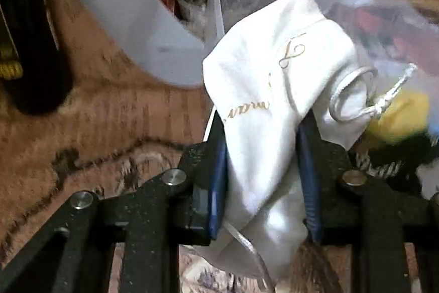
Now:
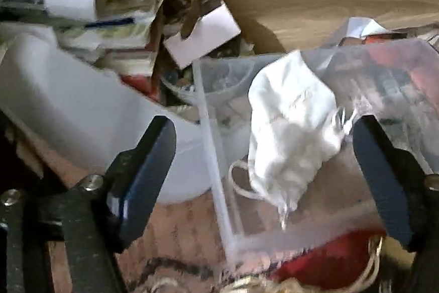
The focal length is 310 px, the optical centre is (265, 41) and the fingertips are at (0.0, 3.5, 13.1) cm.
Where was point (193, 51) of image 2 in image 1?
out of view
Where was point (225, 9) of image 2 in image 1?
out of view
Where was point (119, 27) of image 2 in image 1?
out of view
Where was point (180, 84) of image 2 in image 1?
[194, 4]
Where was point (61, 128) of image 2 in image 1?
[89, 6]
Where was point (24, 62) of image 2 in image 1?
out of view
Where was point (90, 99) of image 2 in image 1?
out of view
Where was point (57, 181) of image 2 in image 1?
[67, 58]
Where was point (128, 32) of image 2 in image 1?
out of view
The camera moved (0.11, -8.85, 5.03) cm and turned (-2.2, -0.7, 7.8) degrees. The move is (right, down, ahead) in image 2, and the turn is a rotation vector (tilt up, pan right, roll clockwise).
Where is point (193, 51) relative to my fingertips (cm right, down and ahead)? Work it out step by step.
Same point in image 1: out of view, so can't triangulate
Depth: about 30.0 cm
Right of the camera = (x - centre x) * depth / focal length = (193 - 265) * 30.0 / 310 = -7.0 cm
Down from the camera = (y - centre y) * depth / focal length = (51 - 41) * 30.0 / 310 = 1.0 cm
Offset = (right, down, depth) - fingertips = (-7.0, 1.0, 30.0) - (0.0, 3.5, 13.1) = (-7.0, -2.5, 16.9) cm
If I closed now, would that point be between the fingertips? no
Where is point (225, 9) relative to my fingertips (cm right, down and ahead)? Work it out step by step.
Same point in image 1: out of view, so can't triangulate
Depth: about 29.8 cm
Right of the camera = (x - centre x) * depth / focal length = (225 - 265) * 29.8 / 310 = -3.8 cm
Down from the camera = (y - centre y) * depth / focal length = (9 - 41) * 29.8 / 310 = -3.1 cm
Offset = (right, down, depth) - fingertips = (-3.8, -3.1, 29.8) - (0.0, 3.5, 13.1) = (-3.8, -6.6, 16.7) cm
If I closed now, would that point be between the fingertips? no
